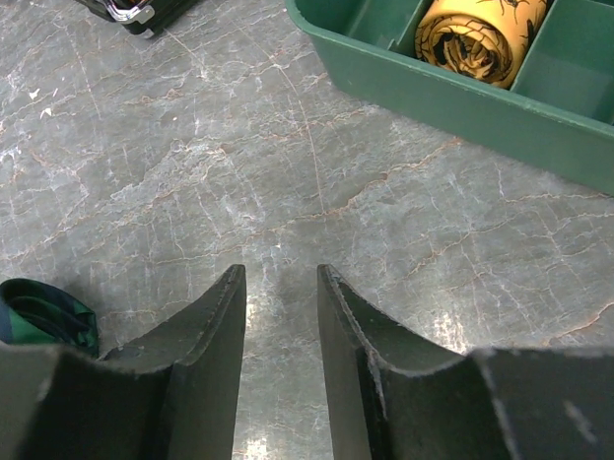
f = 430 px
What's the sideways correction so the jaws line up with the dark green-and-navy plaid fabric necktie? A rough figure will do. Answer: left: 171mm
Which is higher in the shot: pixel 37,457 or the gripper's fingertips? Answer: the gripper's fingertips
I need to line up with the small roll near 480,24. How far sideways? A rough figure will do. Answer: right: 94mm
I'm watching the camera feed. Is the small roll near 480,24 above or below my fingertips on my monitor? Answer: above
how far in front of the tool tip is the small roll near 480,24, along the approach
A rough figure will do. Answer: approx. 119mm
